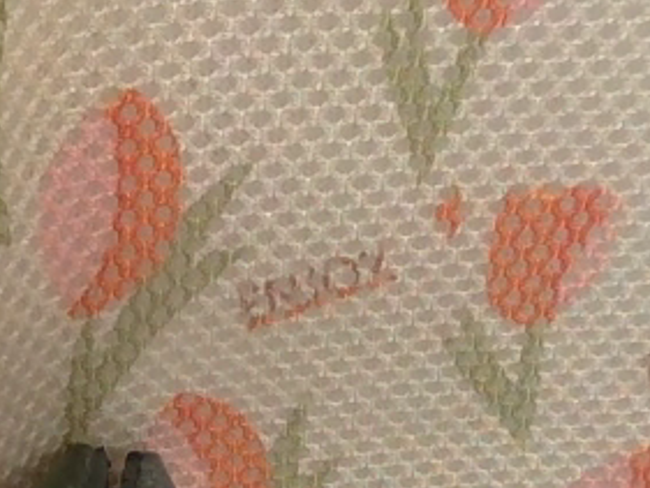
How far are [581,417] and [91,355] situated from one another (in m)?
0.08

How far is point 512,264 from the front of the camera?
0.15 m

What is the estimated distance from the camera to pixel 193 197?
5.28 inches

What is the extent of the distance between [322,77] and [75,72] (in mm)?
32

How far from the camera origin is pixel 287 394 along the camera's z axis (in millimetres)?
148

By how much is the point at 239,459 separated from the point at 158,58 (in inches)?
2.38

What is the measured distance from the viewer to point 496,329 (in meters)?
0.15

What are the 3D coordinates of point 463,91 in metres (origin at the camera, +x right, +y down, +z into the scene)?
(0.018, -0.020, 0.141)

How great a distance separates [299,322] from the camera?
0.475 ft

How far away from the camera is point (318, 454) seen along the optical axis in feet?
0.50

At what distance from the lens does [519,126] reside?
14.4 centimetres

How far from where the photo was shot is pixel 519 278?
152 mm

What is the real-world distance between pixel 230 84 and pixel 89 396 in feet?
0.15

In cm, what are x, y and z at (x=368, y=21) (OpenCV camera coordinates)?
(0.5, -2.8, 13.5)

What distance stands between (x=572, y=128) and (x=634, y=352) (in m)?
0.04

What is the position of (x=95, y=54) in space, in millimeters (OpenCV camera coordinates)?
(-29, -23, 124)

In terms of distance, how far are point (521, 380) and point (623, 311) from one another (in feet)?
0.06

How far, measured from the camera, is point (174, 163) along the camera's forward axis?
132mm
